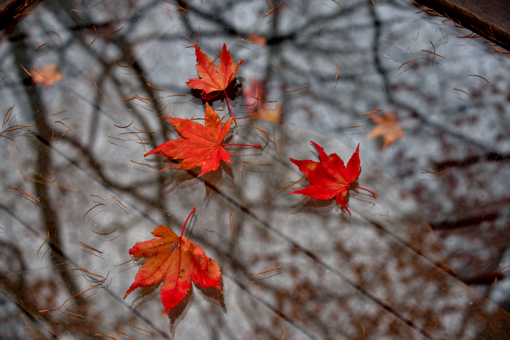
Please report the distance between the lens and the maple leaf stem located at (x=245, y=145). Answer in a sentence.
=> In camera coordinates, the maple leaf stem located at (x=245, y=145) has a depth of 23.3 centimetres.
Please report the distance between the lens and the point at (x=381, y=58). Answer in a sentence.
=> In camera coordinates, the point at (x=381, y=58) has a depth of 24.2 centimetres.
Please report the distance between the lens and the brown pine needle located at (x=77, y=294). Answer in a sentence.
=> In camera coordinates, the brown pine needle located at (x=77, y=294) has a depth of 22.5 centimetres.
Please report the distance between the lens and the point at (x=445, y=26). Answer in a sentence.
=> In camera coordinates, the point at (x=445, y=26) has a depth of 24.5 centimetres.
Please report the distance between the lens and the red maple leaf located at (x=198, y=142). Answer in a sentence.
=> In camera coordinates, the red maple leaf located at (x=198, y=142) has a depth of 21.5 centimetres.
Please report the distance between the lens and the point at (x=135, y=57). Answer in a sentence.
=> In camera coordinates, the point at (x=135, y=57) has a depth of 24.6 centimetres.
